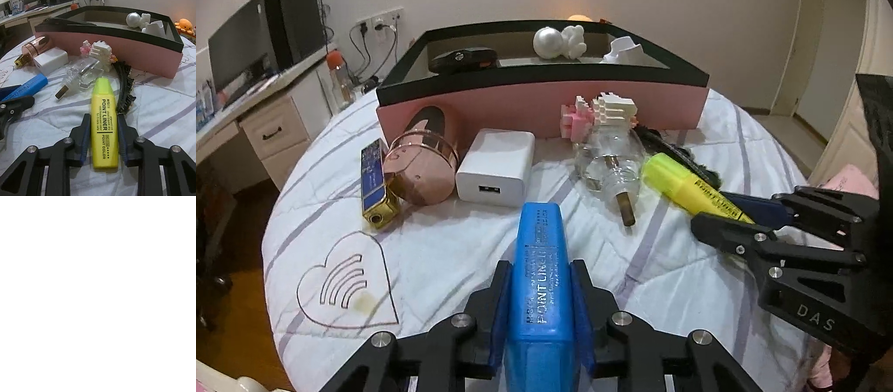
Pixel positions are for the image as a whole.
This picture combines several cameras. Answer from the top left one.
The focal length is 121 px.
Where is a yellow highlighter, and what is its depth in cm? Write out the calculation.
Location: (104, 126)
Edges: (90, 124), (117, 123)
Apparent size = √((117 − 90)² + (124 − 123)²) = 27 px
Actual size ≈ 2.4 cm
Distance from the camera = focal length × actual size / apparent size = 121 × 2.4 / 27 = 10.8 cm
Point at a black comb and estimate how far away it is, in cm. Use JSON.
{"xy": [125, 88], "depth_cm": 13.7}
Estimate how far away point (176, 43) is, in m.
0.128
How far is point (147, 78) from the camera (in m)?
0.163
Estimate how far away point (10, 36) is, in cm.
158.9
